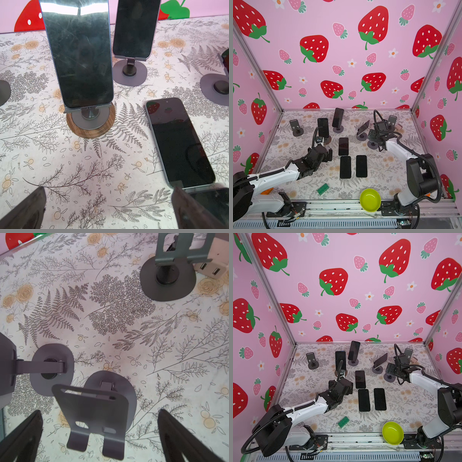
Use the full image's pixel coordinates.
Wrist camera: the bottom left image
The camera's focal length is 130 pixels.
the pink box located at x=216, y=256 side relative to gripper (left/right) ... right
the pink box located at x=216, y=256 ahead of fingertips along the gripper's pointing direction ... 14 centimeters
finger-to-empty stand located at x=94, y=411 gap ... 1 centimeter
